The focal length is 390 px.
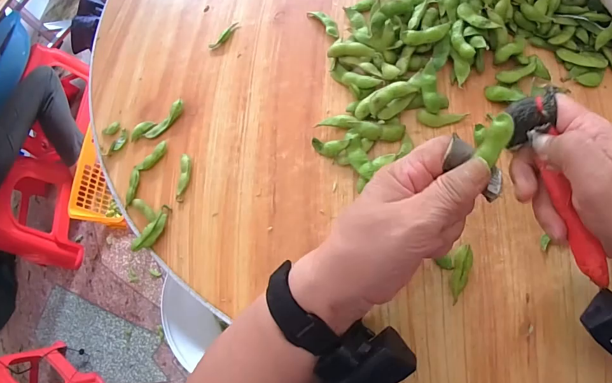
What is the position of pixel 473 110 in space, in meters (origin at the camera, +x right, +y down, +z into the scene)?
(0.138, -0.071, 0.303)

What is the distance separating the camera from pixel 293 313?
0.790 feet

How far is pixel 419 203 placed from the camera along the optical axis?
0.205 m

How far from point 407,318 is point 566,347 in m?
0.130

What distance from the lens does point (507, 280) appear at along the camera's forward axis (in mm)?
260

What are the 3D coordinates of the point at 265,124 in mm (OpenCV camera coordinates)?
(-39, -61, 356)

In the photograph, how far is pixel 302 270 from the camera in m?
0.233

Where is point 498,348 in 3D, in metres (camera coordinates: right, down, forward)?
(0.140, 0.118, 0.249)

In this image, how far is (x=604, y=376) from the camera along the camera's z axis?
21.3 centimetres

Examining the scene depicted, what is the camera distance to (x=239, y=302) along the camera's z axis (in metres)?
0.318

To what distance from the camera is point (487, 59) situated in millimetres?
310

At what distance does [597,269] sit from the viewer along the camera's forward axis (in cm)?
19.4

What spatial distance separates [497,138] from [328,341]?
0.162 m

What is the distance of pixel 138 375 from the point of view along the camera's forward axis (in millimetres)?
1193
